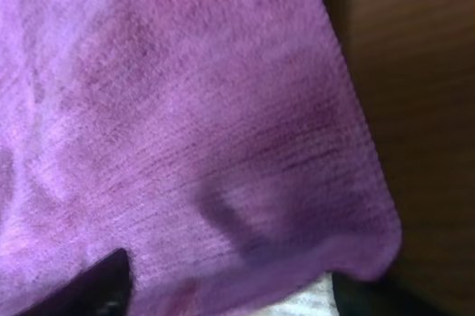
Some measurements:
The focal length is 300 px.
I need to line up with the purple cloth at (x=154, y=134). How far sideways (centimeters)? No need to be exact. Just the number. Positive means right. -3
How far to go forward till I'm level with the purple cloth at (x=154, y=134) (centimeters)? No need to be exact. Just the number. 4
